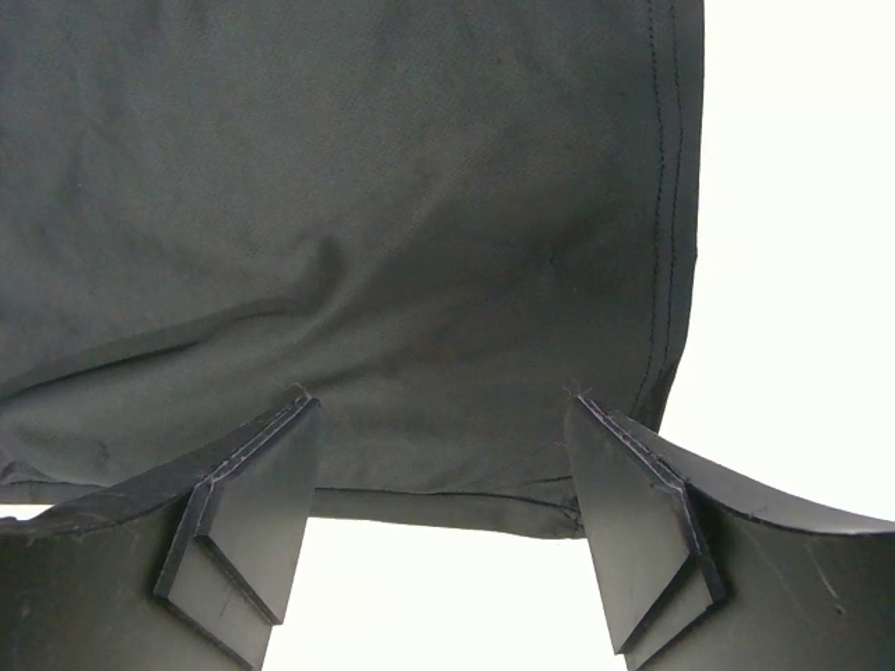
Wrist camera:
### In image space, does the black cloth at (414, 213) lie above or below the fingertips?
above

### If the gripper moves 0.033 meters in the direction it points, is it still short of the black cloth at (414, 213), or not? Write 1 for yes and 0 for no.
1

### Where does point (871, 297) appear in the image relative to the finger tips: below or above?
above

